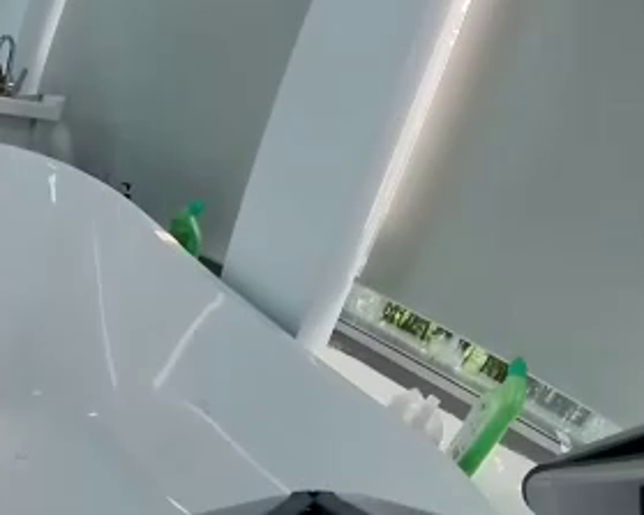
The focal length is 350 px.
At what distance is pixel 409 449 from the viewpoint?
0.424 m

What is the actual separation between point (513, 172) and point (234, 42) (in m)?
0.719

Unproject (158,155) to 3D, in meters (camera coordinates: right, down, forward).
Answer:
(-0.459, -0.302, 0.941)

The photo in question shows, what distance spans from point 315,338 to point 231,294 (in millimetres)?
195

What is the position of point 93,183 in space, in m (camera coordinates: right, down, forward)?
(-0.517, -0.187, 0.718)

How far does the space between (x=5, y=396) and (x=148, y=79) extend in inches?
36.86

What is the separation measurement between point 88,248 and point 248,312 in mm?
389

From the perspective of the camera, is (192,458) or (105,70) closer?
(192,458)

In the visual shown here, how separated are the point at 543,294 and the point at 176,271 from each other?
0.667 m

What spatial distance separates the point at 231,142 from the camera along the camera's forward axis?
836 mm

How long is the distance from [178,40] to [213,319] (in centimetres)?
83.6

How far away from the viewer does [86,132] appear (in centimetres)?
108.7

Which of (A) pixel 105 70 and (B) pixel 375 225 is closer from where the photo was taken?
(B) pixel 375 225

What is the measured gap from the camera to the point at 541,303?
564mm

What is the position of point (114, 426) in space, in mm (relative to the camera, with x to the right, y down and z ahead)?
(-452, 350, 618)

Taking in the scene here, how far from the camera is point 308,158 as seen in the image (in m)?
0.576

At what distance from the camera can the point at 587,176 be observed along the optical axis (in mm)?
531

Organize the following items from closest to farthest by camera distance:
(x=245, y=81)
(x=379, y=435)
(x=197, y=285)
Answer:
1. (x=379, y=435)
2. (x=197, y=285)
3. (x=245, y=81)

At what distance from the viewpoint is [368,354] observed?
808 millimetres

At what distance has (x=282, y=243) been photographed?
59.8 cm

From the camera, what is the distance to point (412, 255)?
659mm

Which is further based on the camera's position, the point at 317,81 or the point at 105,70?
the point at 105,70

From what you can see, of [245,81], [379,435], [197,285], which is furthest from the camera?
[245,81]
